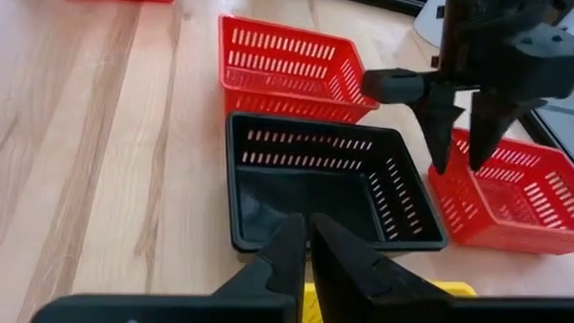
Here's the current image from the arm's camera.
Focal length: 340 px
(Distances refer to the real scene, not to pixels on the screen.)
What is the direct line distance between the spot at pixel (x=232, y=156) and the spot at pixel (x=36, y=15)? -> about 289 mm
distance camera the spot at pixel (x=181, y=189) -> about 266 mm
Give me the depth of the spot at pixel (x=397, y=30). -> about 570 mm
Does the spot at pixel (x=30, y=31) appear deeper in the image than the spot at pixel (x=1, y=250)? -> yes
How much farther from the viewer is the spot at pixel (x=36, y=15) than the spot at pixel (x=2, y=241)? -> about 133 mm
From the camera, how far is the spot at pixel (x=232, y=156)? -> about 228 mm
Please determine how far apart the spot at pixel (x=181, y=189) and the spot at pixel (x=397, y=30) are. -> about 471 mm
